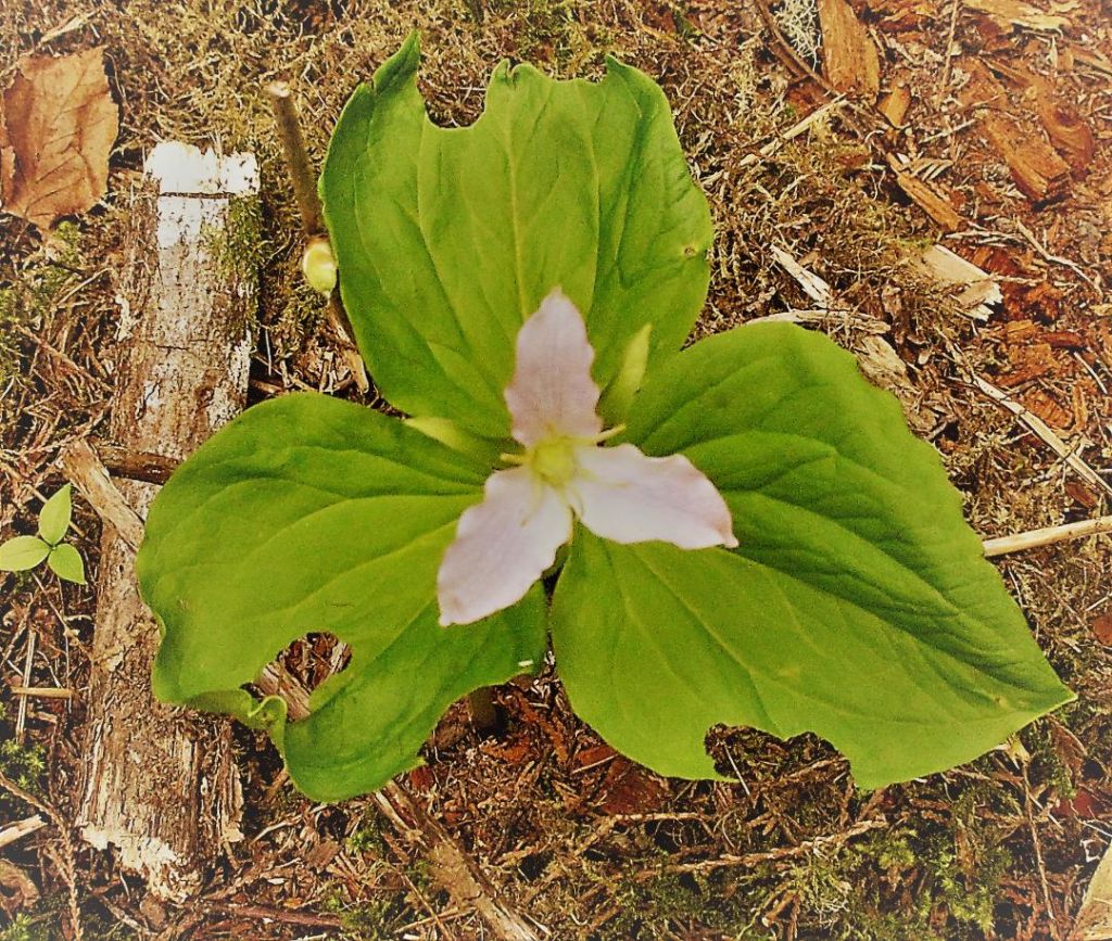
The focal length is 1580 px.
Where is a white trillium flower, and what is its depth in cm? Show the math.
Location: (566, 478)
Edge pixels: (469, 621), (586, 328)
Size in the image = √((586 − 469)² + (621 − 328)²) = 315 px
True size ≈ 9.4 cm
Distance from the camera = focal length × true size ÷ size in the image = 1580 × 9.4 ÷ 315 = 47.1 cm
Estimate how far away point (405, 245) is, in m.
0.484
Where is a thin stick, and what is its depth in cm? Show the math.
Location: (308, 201)
Edge pixels: (275, 84), (362, 390)
Size in the image = √((362 − 275)² + (390 − 84)²) = 318 px
True size ≈ 10.2 cm
Distance from the camera = focal length × true size ÷ size in the image = 1580 × 10.2 ÷ 318 = 50.7 cm
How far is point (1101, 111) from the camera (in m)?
0.585
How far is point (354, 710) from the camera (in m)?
0.480
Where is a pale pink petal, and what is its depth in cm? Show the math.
Location: (648, 498)
Edge pixels: (575, 478), (731, 524)
Size in the image = √((731 − 575)² + (524 − 478)²) = 163 px
True size ≈ 4.9 cm
Distance from the camera = focal length × true size ÷ size in the image = 1580 × 4.9 ÷ 163 = 47.5 cm
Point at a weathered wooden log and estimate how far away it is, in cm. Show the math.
Location: (166, 416)
Edge pixels: (149, 888), (193, 149)
Size in the image = √((193 − 149)² + (888 − 149)²) = 740 px
True size ≈ 26.1 cm
Distance from the camera = focal length × true size ÷ size in the image = 1580 × 26.1 ÷ 740 = 55.7 cm
